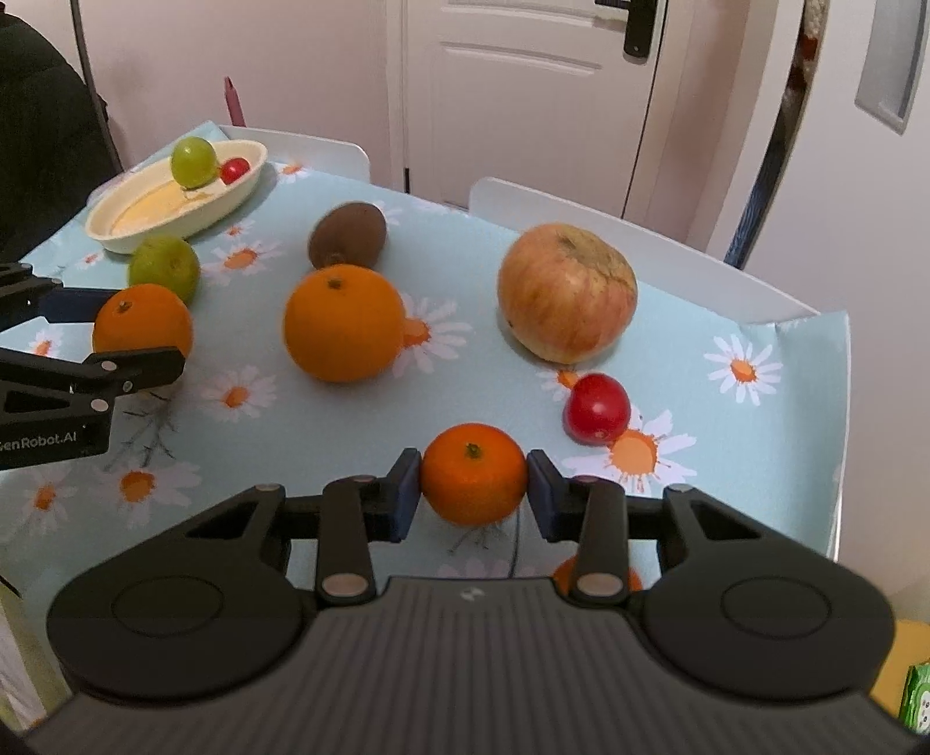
> As a shutter curtain closes across the frame starting from the left, which is hidden last, the small red tomato at (x=596, y=417) or the green round fruit at (x=166, y=261)?
the small red tomato
> A list of the two items meant to run from right to left was accidentally written left to right. Which item heads that mistaken list, the small red tomato at (x=596, y=417) or the brown kiwi at (x=350, y=234)?
the brown kiwi
> Which word wrongly describes where the brown kiwi at (x=350, y=234) is relative to the green round fruit at (x=166, y=261), right or left?
left
> If pixel rows were numbered from the bottom of the photo upward, which of the small red tomato at (x=596, y=417) or the green round fruit at (x=166, y=261) would sit on a lower-numbered row?
the small red tomato
